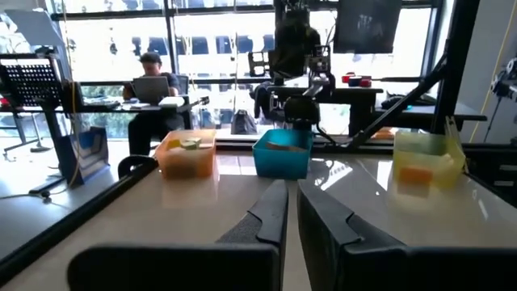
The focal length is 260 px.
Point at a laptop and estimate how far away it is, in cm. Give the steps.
Pixel: (153, 81)
Edges: (133, 90), (168, 90)
Size in pixels = 168 - 133 = 35 px
Physical size ~ 33.6 cm
Distance = focal length * physical size / size in pixels = 260 * 33.6 / 35 = 249.6 cm
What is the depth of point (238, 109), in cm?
328.0
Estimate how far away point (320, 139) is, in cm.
78.5
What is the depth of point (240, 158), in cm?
70.6
